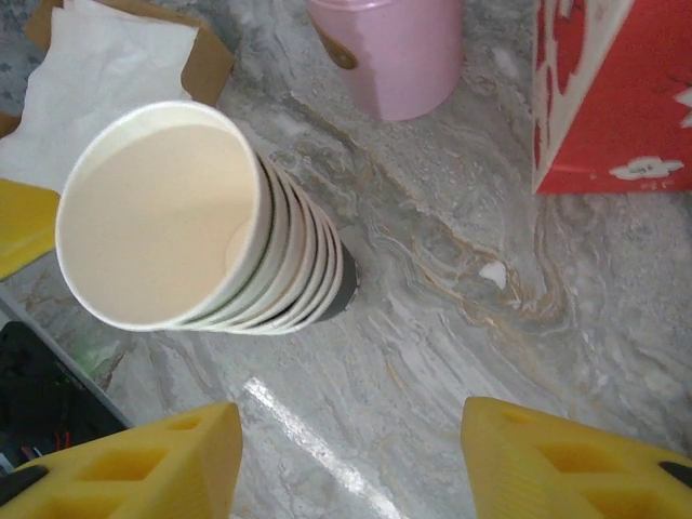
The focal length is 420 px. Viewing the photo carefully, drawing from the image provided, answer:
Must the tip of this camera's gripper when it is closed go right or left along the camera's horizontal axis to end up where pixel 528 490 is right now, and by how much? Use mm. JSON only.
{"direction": "right", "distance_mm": 26}

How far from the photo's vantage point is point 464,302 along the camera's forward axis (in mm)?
330

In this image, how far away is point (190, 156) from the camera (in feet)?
0.64

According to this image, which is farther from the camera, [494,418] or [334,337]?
[334,337]

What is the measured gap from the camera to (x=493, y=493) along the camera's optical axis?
7.6 centimetres

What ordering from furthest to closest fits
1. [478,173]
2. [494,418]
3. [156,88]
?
[156,88] → [478,173] → [494,418]

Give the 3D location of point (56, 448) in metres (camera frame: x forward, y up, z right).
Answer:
(0.391, -0.176, -0.272)

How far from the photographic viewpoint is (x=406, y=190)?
35.7cm

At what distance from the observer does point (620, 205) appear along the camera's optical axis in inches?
12.33

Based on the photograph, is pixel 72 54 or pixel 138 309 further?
pixel 72 54

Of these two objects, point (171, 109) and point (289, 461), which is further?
point (289, 461)

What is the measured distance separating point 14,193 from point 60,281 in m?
0.31

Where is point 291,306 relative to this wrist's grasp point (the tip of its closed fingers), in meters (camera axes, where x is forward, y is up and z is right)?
(0.120, 0.012, -0.029)

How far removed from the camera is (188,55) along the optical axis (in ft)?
1.21

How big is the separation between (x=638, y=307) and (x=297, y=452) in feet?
0.92

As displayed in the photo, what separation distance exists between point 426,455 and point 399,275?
14.0cm

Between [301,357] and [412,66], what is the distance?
0.796ft

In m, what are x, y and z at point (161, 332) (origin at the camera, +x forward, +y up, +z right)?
(0.396, -0.068, -0.175)

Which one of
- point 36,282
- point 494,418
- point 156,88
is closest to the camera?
point 494,418

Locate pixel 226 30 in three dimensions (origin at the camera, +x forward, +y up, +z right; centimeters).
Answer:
(43.4, 23.8, -12.5)

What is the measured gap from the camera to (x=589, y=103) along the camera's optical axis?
0.20 meters

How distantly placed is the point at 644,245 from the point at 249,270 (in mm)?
294

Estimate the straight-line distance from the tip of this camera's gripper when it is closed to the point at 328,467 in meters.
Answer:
0.28

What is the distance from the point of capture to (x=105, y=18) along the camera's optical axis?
16.76 inches

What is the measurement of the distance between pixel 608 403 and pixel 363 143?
0.909 ft

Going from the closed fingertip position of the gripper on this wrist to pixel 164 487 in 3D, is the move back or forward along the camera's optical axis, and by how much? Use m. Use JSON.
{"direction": "back", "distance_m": 0.034}

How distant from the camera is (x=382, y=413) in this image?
33.3cm
